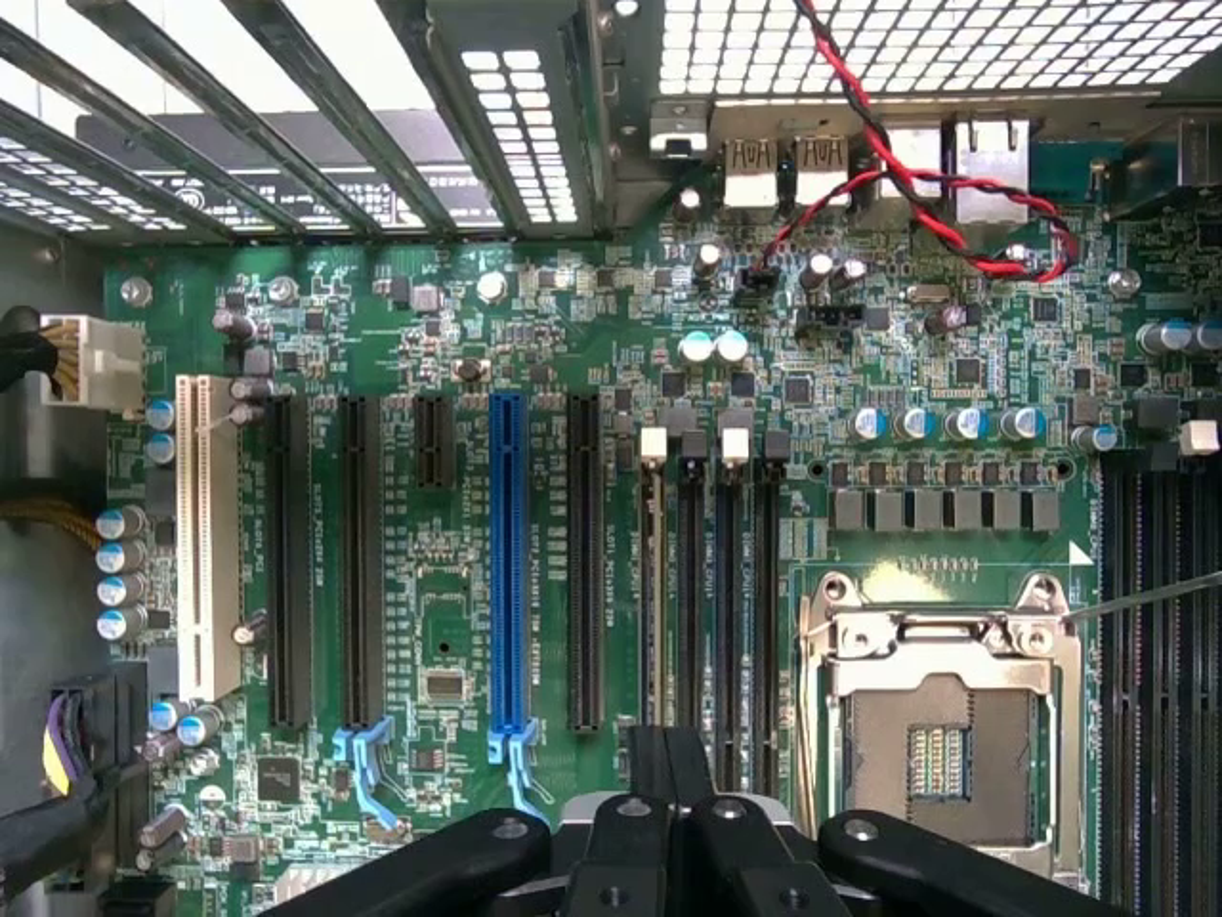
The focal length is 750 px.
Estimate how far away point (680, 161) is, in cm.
19.6
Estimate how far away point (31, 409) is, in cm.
19.2
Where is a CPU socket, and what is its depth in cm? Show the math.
Position in the image: (946, 736)
Endpoints: (801, 726), (1081, 729)
Size in pixels = √((1081 - 801)² + (729 - 726)²) = 280 px
Real size ≈ 7.6 cm
Distance = focal length · real size / size in pixels = 750 · 7.6 / 280 = 20.4 cm
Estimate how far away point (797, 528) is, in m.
0.206
